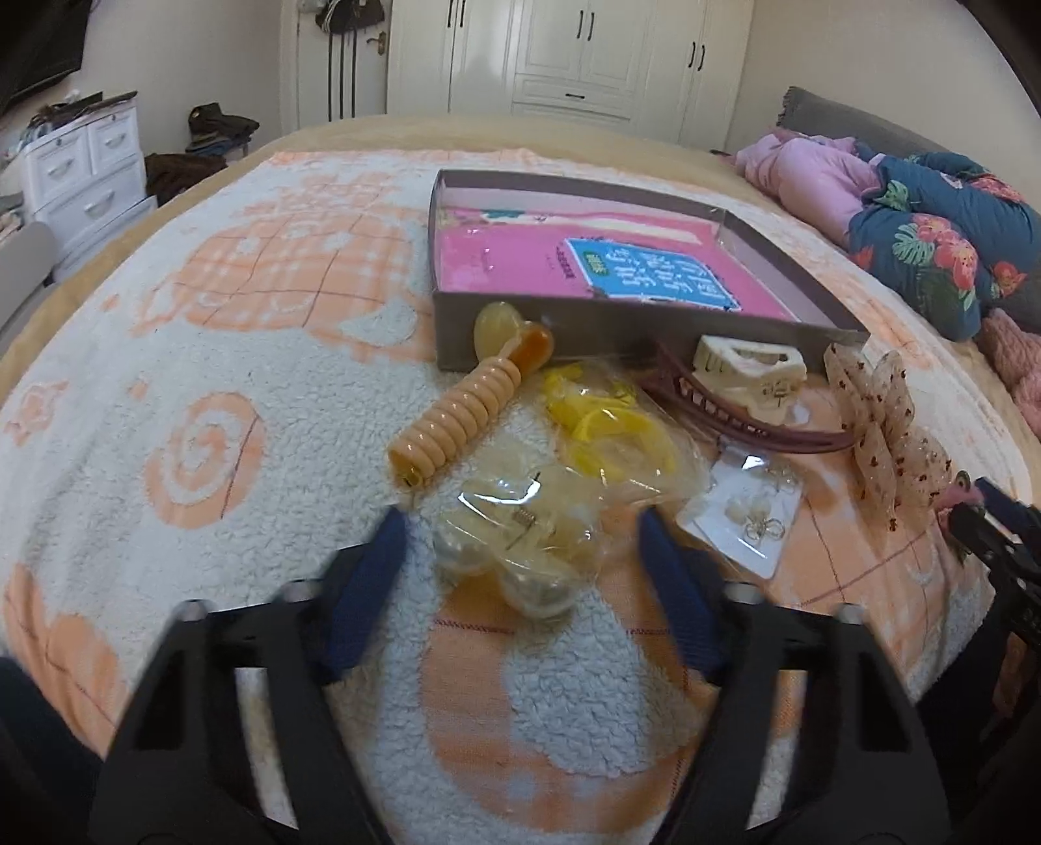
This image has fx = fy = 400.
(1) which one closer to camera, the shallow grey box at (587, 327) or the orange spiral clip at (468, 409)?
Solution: The orange spiral clip
